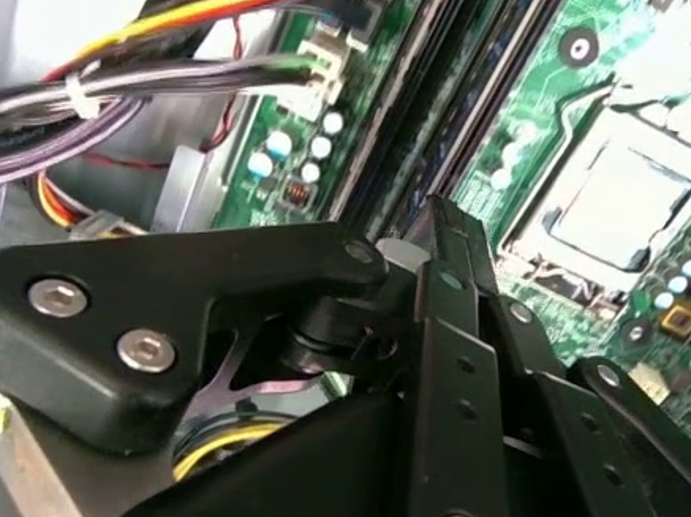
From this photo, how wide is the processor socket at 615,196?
47 mm
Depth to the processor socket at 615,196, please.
202 mm
